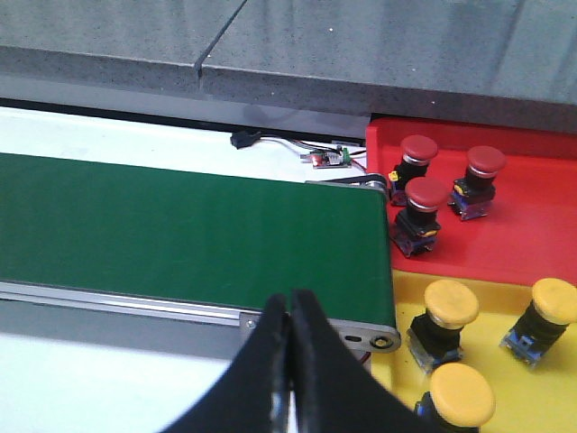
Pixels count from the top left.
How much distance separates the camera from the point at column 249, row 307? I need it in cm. 31.7 centimeters
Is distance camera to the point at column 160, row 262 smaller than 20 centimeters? No
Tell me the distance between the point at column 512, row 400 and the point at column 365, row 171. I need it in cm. 29.6 centimeters
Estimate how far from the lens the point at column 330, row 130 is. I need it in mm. 597 millimeters
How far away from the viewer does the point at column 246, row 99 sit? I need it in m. 0.567 meters
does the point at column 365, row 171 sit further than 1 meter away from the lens No
